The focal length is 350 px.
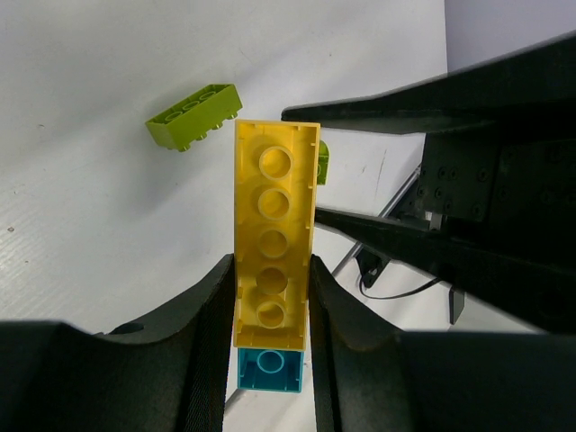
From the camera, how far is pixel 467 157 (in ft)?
0.49

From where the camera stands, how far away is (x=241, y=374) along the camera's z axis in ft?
0.53

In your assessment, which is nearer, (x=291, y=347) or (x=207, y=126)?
(x=291, y=347)

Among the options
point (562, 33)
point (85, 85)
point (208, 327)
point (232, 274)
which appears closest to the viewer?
point (208, 327)

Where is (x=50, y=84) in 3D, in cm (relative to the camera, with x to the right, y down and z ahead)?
(-13.6, -7.7, 20.0)

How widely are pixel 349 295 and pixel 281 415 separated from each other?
0.44m

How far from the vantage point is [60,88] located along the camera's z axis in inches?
8.04

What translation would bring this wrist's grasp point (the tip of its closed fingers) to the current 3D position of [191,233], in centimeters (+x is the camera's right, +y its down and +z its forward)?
(-7.4, -0.5, 14.5)

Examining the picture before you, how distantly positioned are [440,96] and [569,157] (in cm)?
4.4

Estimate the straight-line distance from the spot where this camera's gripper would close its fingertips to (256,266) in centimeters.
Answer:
1.5

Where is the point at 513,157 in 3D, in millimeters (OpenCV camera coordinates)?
(83, -22, 128)

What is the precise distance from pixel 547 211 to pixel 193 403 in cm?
12.1

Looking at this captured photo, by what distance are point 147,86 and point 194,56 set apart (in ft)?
0.15

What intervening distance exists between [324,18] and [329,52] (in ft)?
0.10

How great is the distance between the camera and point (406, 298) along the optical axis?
687 mm

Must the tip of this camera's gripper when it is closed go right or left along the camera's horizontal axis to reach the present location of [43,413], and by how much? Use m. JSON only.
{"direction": "left", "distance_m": 0.018}

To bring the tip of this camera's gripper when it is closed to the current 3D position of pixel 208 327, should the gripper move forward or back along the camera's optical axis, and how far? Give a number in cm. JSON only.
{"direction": "back", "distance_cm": 6.6}

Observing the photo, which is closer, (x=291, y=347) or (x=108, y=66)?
(x=291, y=347)

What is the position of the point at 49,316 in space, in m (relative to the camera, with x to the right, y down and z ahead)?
(-0.157, 0.065, 0.230)

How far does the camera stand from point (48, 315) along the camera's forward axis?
230 millimetres

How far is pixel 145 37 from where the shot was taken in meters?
0.23

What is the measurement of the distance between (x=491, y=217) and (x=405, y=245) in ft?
0.13

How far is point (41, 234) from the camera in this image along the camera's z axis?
0.707 feet

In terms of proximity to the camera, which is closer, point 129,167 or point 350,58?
point 129,167

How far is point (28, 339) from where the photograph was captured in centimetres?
3.3

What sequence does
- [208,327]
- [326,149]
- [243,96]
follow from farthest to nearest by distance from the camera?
[326,149] → [243,96] → [208,327]

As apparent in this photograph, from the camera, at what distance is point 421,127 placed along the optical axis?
140mm
